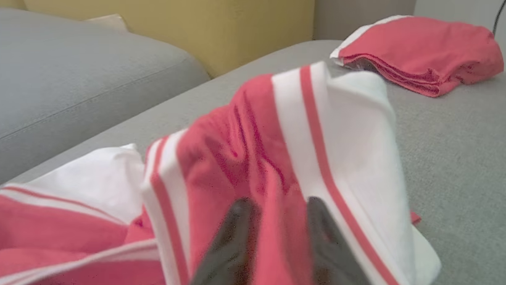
Query: what length is the garment @ 432,54
1. 0.306 m 2. 0.203 m
Result: 2
Query: Need depth of the garment @ 432,54 from the camera.
1. 0.666 m 2. 0.356 m
Result: 2
